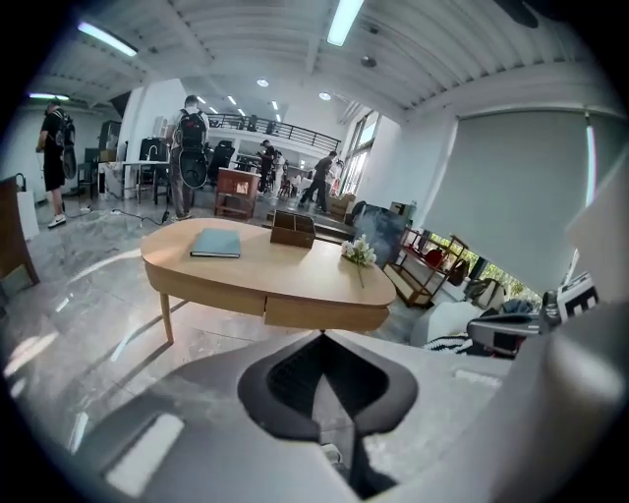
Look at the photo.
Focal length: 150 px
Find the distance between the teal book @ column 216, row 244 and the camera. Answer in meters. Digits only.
0.435
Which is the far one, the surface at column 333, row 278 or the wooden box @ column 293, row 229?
wooden box @ column 293, row 229
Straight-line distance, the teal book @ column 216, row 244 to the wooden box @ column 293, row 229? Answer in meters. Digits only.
0.319
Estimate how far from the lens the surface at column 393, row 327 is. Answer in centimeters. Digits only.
97.6
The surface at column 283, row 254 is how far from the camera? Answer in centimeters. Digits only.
53.7
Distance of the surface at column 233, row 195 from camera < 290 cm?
yes
